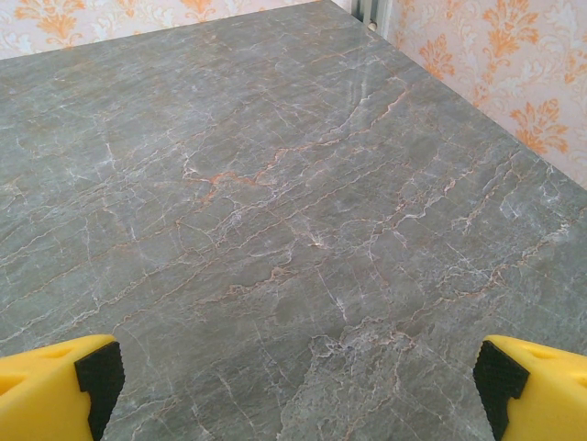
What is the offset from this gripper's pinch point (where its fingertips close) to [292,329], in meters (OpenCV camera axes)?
(-0.003, 0.017, 0.073)

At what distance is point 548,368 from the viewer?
0.071m

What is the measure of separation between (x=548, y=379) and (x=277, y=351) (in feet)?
0.367

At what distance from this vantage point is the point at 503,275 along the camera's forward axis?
182mm

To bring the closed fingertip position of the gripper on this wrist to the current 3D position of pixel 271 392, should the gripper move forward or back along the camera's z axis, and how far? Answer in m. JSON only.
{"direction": "forward", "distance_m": 0.056}

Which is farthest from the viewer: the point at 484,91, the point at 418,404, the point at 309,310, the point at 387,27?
the point at 387,27

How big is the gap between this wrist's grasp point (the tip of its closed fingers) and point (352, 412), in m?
0.069

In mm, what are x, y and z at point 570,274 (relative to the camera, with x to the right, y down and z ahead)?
(140, 29, 181)

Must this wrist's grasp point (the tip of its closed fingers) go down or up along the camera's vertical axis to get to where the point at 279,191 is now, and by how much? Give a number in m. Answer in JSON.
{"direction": "up", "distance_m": 0.051}

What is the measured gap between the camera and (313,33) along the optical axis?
0.376 metres

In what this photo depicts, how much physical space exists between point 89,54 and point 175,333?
33.0 centimetres

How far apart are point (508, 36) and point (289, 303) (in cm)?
29.8

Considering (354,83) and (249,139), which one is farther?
(354,83)

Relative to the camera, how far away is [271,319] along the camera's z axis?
0.559 ft

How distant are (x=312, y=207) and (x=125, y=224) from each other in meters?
0.111

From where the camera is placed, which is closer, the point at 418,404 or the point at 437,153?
the point at 418,404

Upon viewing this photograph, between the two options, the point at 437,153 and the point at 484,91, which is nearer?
the point at 437,153

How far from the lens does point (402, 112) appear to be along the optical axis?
0.911ft

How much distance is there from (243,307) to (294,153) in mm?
117

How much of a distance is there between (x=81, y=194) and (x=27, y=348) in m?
0.100

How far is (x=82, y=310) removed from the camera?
0.176 metres

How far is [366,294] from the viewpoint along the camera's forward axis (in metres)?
0.177

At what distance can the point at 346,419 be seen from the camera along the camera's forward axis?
14.2cm

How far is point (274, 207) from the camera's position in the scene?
217 mm

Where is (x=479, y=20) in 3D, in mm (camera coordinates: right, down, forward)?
(167, -180, 325)

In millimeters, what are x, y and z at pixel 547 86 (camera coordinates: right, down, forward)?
(201, -105, 285)

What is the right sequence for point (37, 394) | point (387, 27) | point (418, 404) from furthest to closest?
point (387, 27)
point (418, 404)
point (37, 394)
